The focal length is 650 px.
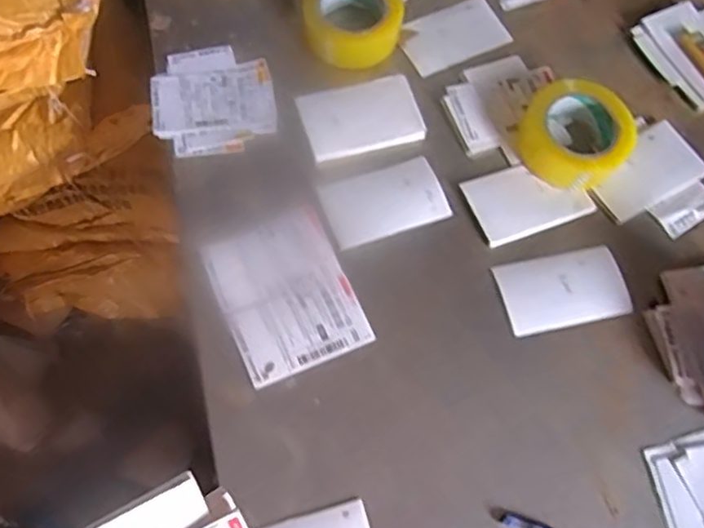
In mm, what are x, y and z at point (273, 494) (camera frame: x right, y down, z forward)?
(-70, 206, 575)

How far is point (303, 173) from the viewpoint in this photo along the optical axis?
69.4 cm

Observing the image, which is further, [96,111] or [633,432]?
[96,111]

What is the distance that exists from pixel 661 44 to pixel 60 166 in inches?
29.58

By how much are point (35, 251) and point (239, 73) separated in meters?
0.532

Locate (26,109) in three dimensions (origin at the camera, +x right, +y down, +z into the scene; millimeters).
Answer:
(-426, -202, 817)

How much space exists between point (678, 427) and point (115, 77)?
0.797m

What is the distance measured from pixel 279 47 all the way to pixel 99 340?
80.3 cm

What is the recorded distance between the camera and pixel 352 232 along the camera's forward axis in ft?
2.222

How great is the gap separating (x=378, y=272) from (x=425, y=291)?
0.052m

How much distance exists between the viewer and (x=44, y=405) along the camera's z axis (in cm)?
126.8

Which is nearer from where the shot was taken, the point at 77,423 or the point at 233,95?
the point at 233,95

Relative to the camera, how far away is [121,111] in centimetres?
87.1

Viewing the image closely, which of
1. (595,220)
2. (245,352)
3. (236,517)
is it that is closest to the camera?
(236,517)

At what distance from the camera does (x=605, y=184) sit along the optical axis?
0.727 metres

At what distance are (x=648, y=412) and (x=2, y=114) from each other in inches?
33.01

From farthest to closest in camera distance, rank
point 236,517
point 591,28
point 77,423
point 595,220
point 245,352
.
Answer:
point 77,423 > point 591,28 > point 595,220 > point 245,352 > point 236,517

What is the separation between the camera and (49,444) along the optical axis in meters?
1.268

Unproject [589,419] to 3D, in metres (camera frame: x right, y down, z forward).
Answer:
(0.224, 0.148, 0.633)

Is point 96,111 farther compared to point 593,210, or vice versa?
point 96,111

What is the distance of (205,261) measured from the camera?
2.155ft

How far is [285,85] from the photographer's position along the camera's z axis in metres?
0.733

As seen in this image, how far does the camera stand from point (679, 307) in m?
0.678
